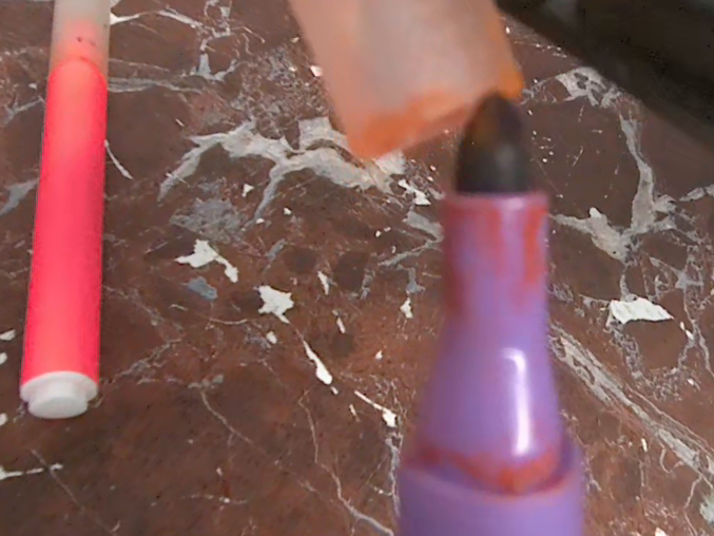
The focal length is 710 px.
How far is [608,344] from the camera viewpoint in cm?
24.1

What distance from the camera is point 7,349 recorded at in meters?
0.195

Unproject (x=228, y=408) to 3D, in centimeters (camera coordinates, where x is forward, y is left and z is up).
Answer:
(19.9, 3.2, -3.5)

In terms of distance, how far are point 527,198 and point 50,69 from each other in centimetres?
22.7

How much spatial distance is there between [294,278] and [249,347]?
0.085 ft

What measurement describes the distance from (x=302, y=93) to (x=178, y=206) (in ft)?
0.211

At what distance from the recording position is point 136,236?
0.219 meters

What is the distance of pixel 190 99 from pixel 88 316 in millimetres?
86

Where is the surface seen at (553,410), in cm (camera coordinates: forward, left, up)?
(4.9, -1.4, -1.0)

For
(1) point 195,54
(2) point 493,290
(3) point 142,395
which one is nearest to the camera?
(2) point 493,290

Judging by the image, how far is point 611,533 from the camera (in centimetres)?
20.4

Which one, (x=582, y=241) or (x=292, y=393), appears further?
(x=582, y=241)

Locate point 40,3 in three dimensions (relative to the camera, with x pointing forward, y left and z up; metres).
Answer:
(0.254, 0.098, 0.080)

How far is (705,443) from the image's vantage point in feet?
0.752

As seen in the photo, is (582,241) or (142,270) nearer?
(142,270)

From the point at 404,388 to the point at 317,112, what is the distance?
101mm

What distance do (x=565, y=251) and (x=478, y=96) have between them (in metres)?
0.215

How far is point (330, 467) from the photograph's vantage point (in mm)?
197

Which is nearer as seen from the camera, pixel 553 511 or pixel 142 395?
pixel 553 511

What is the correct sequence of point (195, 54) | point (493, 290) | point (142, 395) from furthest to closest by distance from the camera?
point (195, 54)
point (142, 395)
point (493, 290)

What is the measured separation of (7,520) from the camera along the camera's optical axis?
17.5cm

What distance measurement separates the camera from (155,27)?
0.856 feet

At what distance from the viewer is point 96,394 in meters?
0.194
